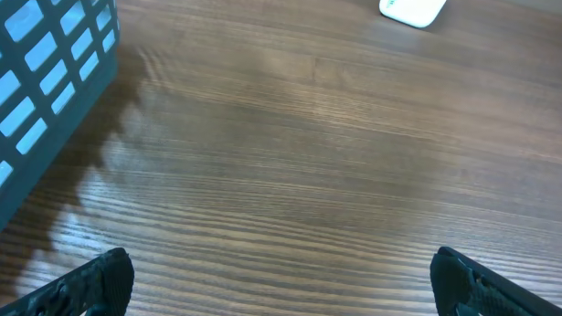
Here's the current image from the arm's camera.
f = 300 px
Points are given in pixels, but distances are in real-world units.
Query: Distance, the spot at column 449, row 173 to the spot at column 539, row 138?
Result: 17.3 cm
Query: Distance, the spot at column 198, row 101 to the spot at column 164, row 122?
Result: 4.2 cm
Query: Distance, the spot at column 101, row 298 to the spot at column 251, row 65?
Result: 30.8 cm
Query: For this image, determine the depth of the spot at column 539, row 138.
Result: 38.3 cm
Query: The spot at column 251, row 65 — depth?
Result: 35.0 cm
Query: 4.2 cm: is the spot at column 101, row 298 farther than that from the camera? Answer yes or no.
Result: yes
